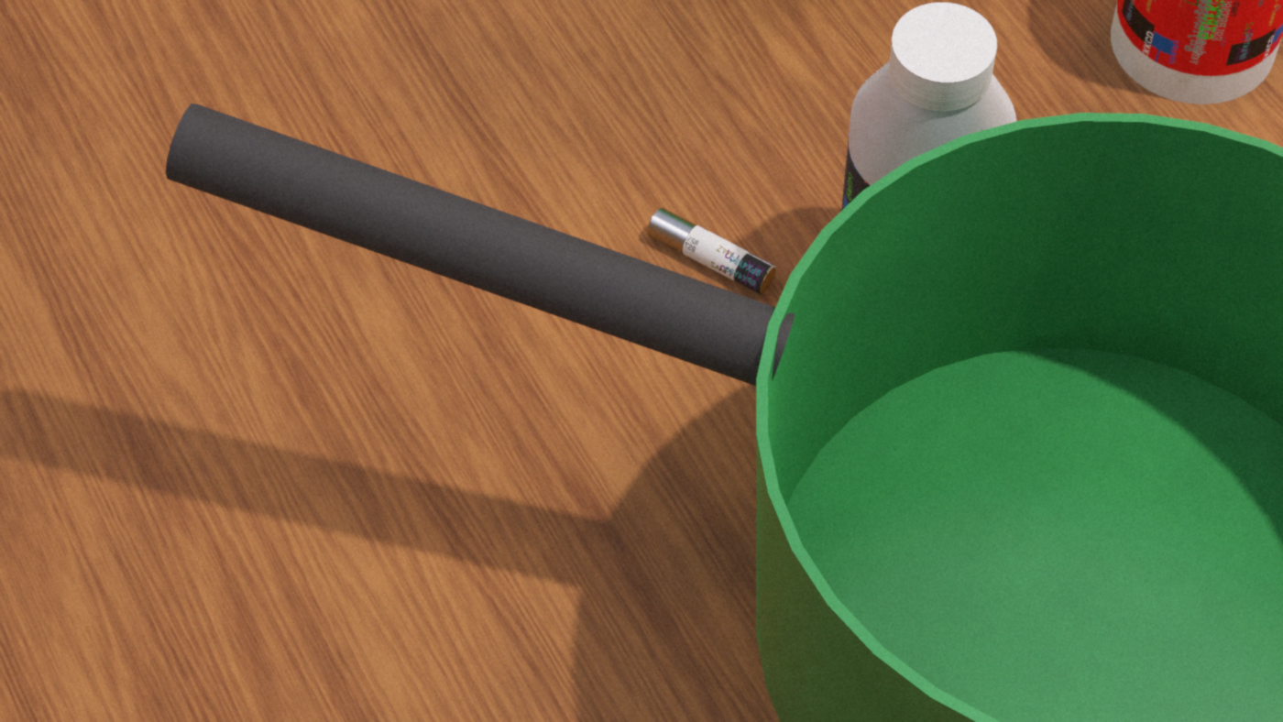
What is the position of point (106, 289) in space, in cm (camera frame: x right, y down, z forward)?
(-17.6, -2.4, 78.7)

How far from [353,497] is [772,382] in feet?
0.54

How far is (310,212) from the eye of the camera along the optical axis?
639mm

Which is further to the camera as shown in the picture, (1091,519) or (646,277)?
(1091,519)

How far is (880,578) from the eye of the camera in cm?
72.0

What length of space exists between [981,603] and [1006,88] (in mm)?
203

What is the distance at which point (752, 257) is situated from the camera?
2.553 ft

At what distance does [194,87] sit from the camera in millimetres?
833

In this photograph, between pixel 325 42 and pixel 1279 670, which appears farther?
pixel 325 42

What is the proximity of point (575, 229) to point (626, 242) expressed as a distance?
1.8 centimetres

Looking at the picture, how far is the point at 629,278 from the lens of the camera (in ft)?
2.09

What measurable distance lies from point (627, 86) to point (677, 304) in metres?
0.21

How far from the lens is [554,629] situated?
2.351 feet

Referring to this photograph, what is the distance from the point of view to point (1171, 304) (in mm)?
735

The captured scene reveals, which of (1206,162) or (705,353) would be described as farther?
(1206,162)

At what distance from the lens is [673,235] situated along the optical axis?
2.575 ft

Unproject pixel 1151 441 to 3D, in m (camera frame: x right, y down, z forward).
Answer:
(0.159, 0.025, 0.745)
